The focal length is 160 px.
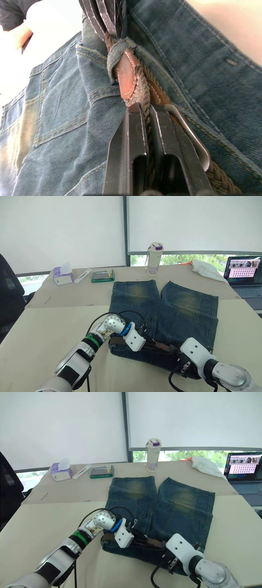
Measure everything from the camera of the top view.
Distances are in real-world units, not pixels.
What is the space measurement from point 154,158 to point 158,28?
12.1cm

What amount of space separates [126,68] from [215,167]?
0.081m

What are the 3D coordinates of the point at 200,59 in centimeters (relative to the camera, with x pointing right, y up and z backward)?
(4.9, 2.7, -11.5)

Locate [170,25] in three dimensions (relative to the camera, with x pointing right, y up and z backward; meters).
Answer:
(0.035, 0.063, -0.140)

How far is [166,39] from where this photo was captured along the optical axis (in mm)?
139

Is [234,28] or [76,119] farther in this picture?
[76,119]

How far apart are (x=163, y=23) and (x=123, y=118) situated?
0.359ft

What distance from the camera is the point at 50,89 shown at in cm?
28.1

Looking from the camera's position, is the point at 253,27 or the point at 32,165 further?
the point at 32,165

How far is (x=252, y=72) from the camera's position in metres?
0.094

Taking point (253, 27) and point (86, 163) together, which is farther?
point (86, 163)

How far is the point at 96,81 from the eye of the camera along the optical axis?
161 mm

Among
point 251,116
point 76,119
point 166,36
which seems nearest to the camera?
point 251,116

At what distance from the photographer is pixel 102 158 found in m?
0.143

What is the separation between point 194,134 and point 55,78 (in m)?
0.263

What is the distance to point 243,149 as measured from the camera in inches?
3.32

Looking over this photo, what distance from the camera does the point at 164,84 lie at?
4.71 inches

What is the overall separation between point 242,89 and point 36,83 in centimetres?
34.5

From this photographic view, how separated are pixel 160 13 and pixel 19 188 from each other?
28.4 centimetres

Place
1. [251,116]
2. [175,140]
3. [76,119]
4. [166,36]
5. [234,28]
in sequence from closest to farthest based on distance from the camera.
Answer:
[175,140] < [251,116] < [234,28] < [166,36] < [76,119]

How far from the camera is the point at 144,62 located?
0.123 metres

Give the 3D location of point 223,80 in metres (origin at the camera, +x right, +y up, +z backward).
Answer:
(0.059, 0.011, -0.102)

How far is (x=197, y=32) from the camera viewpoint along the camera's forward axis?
0.122m
